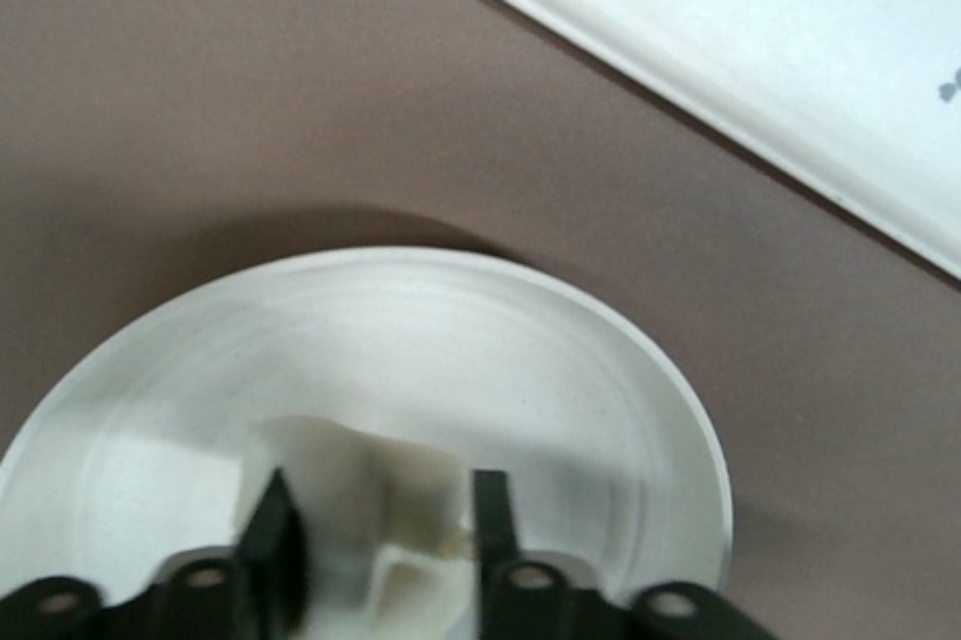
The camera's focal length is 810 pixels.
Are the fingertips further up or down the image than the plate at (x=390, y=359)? Down.
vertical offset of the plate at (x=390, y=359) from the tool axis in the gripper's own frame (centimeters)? 3 cm up.
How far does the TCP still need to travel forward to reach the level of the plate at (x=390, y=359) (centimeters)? Approx. 4 cm.
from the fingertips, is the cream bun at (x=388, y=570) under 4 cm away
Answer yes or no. Yes
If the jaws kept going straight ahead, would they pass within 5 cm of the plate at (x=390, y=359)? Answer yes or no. Yes
